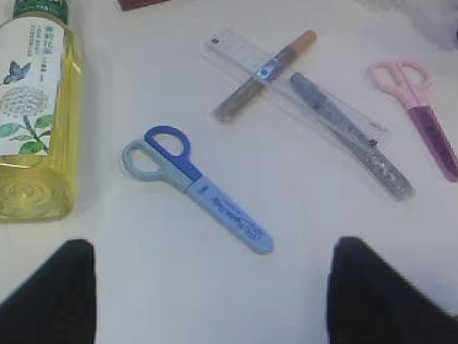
the gold glue pen at (x=272, y=69) horizontal offset from tool tip: right by 0.05 m
the bottle at (x=21, y=172) side-to-side offset: left by 0.11 m
fingertips → the scissors at (x=177, y=170): 0.30 m
estimated depth of the gold glue pen at (x=272, y=69): 0.49 m
